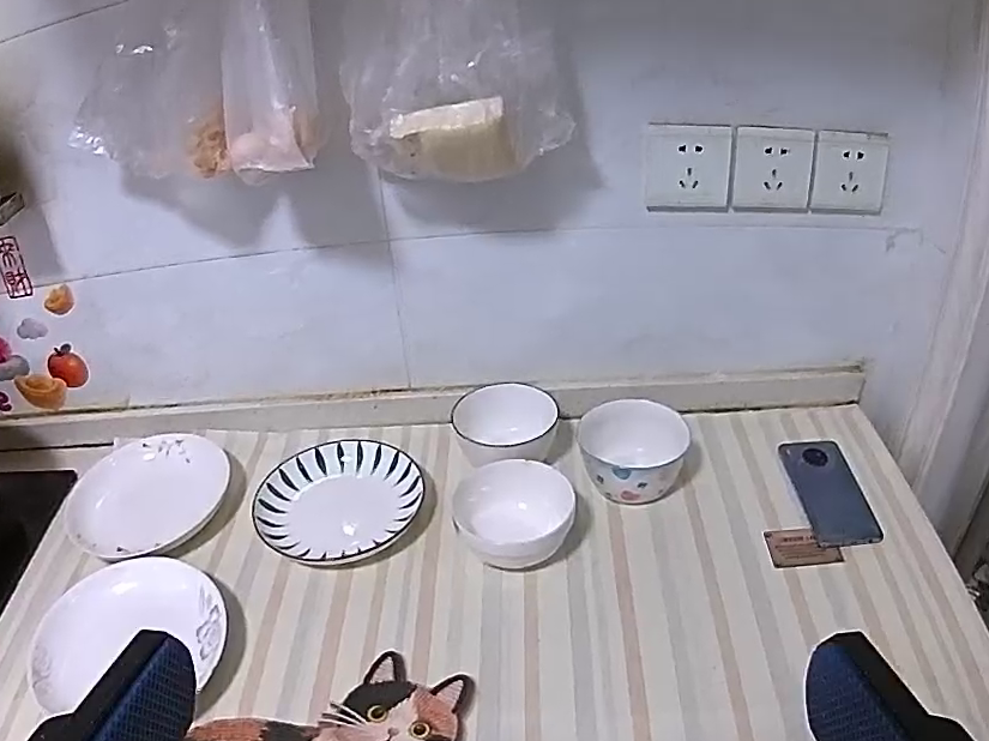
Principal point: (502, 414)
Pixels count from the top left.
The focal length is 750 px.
Tell me the coordinates of the blue-grey phone in the camera's frame of reference, where the axes are x right, y down, z forward, in m.
Answer:
(0.336, 0.095, 0.677)
